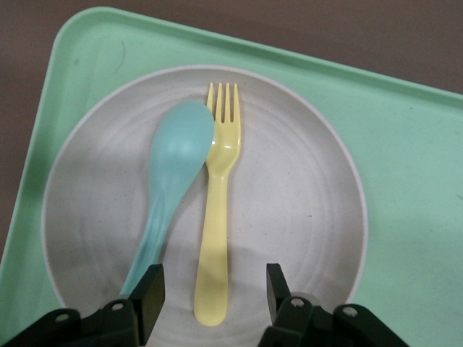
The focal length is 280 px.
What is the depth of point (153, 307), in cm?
13.5
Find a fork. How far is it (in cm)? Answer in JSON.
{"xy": [211, 292], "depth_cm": 18.1}
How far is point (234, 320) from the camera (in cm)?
18.8
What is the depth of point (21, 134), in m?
0.20
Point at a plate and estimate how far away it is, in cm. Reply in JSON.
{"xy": [298, 210], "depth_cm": 18.8}
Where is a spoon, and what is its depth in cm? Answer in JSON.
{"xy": [182, 141], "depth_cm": 16.5}
